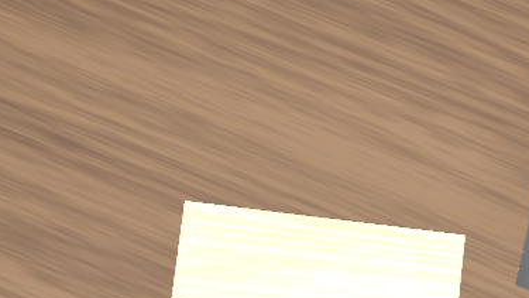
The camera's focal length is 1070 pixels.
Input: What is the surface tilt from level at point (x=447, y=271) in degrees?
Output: 0
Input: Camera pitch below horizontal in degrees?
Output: 86
